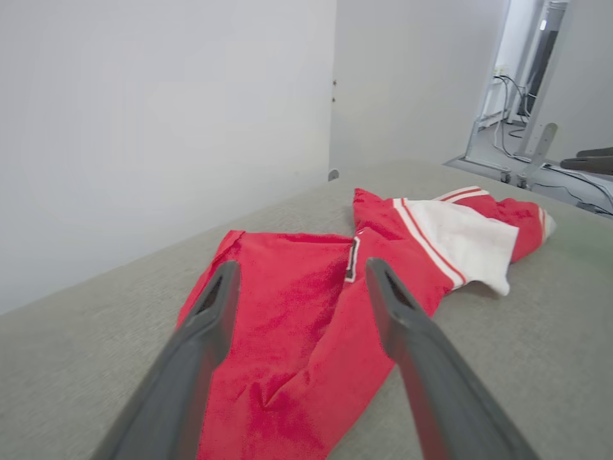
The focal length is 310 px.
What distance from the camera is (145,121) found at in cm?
38.8

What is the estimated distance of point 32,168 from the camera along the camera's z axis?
0.34m

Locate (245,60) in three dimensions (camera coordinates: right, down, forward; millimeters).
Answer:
(-87, -242, 440)

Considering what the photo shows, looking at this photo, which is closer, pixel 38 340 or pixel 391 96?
pixel 38 340

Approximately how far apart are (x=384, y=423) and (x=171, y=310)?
18.6cm

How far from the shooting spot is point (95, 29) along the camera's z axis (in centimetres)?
31.2

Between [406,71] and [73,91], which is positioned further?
[406,71]

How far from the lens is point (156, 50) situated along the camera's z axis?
35.9cm

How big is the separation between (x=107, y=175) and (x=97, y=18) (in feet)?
0.57

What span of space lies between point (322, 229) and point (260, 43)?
0.29 meters

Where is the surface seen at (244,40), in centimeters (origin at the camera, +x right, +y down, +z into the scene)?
(-8.7, -26.3, 42.7)

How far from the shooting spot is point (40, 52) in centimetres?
29.1

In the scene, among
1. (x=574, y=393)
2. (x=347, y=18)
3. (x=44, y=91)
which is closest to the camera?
(x=574, y=393)

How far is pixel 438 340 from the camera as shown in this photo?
2.79 inches

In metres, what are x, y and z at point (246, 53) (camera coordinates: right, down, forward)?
(-0.085, -0.250, 0.437)

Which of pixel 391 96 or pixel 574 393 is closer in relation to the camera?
pixel 574 393

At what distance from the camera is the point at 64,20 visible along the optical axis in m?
0.29

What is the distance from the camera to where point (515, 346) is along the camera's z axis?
0.24 m

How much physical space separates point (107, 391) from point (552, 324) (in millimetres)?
345

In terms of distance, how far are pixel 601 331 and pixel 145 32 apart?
1.763 ft

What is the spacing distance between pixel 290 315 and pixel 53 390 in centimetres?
17.3

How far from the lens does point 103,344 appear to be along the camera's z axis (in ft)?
0.80

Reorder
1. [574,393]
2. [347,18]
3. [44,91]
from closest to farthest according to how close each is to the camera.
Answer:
1. [574,393]
2. [44,91]
3. [347,18]
